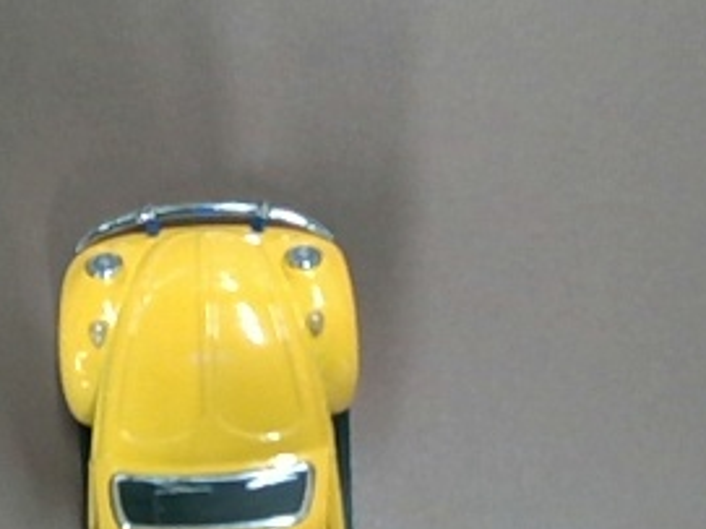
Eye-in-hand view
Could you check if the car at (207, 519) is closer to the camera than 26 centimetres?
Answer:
yep
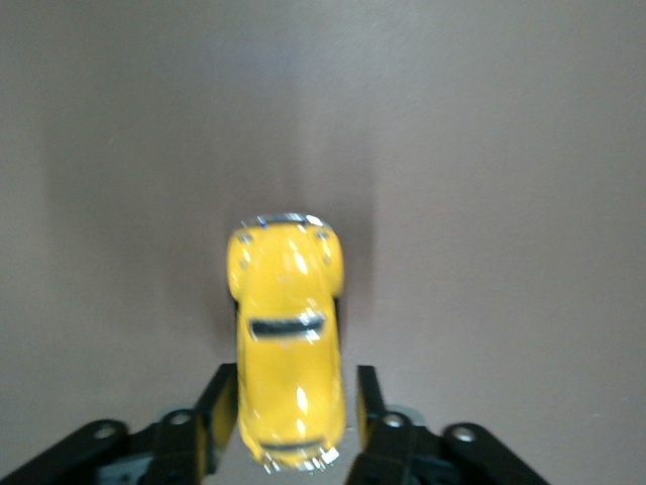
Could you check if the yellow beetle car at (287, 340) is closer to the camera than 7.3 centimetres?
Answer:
nope
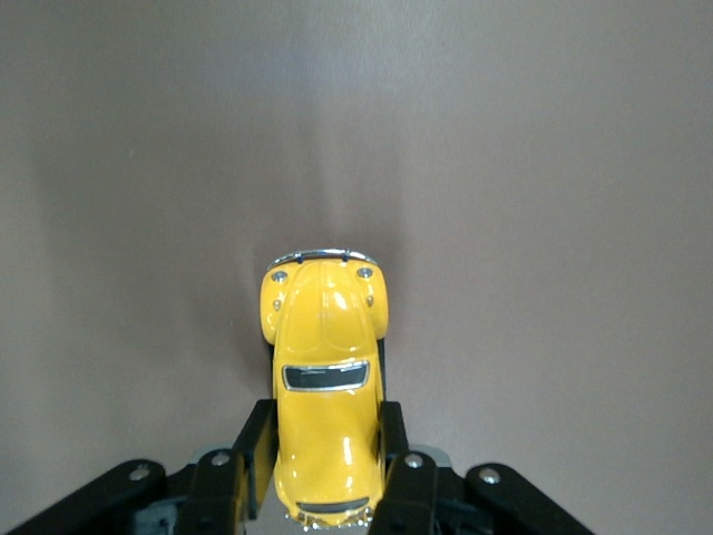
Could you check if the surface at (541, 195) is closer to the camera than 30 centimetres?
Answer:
yep
